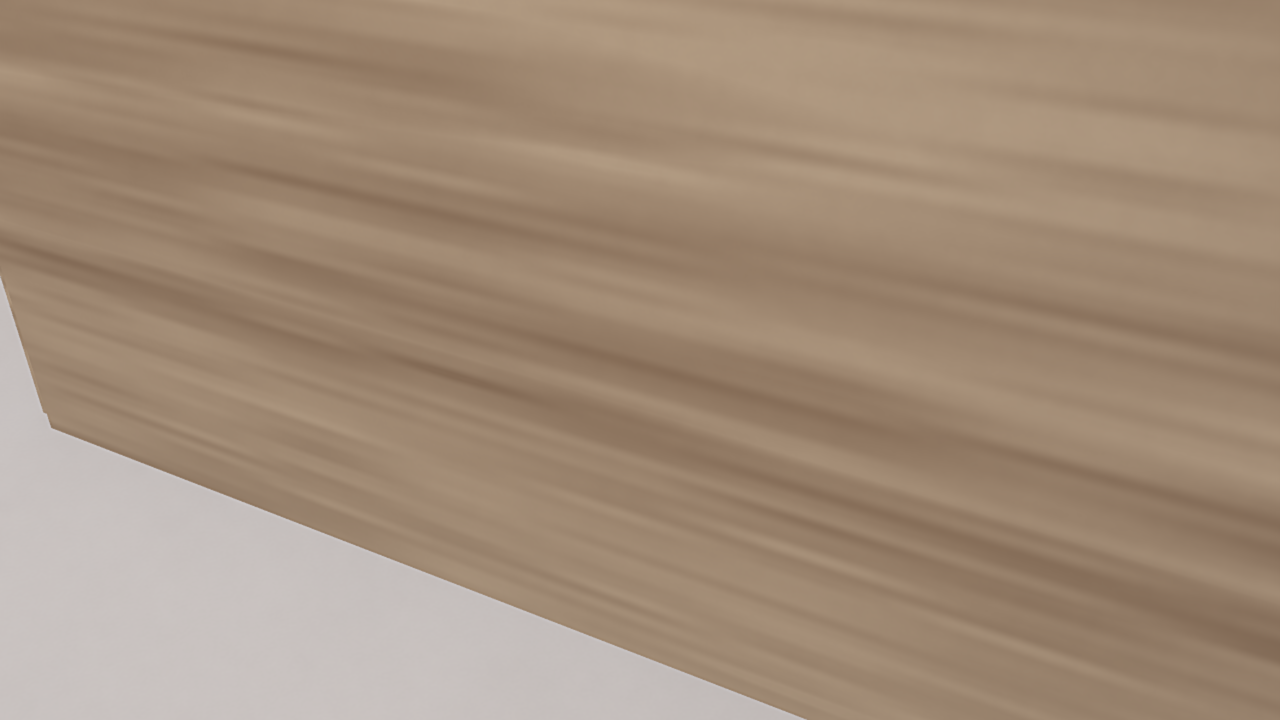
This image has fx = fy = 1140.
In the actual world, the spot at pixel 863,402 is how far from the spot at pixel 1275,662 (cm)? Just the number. 6
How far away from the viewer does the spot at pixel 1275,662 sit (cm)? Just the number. 14
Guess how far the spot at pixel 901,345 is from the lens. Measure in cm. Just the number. 15
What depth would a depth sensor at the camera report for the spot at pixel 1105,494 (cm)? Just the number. 14
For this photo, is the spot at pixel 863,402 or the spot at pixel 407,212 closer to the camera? spot at pixel 863,402
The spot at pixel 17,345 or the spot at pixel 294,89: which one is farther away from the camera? spot at pixel 17,345
